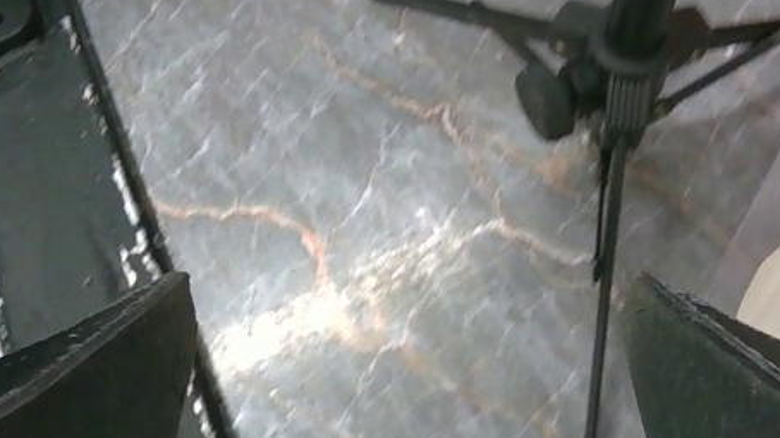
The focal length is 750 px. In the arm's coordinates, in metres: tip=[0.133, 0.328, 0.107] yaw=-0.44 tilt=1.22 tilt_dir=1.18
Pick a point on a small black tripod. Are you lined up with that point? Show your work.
Small black tripod: at (627, 47)
Going straight down, the gripper lands at: (447, 353)
Gap right in the image ≈ 0.052 m
Gap up in the image ≈ 0.065 m
Image right, in the arm's axes = (cos(yaw), sin(yaw)) = (cos(-0.44), sin(-0.44)) = (0.905, -0.426)
Image up, in the arm's axes = (-sin(yaw), cos(yaw)) = (0.426, 0.905)
Move = gap right × image right + gap up × image up = 0.052 × (0.905, -0.426) + 0.065 × (0.426, 0.905) = (0.075, 0.037) m
New position = tip + move = (0.133, 0.328) + (0.075, 0.037) = (0.208, 0.365) m
Distance to move = √(0.075² + 0.037²) = 0.084 m
Lined up (within 0.02 m)? 0.084 ≥ 0.02, so no
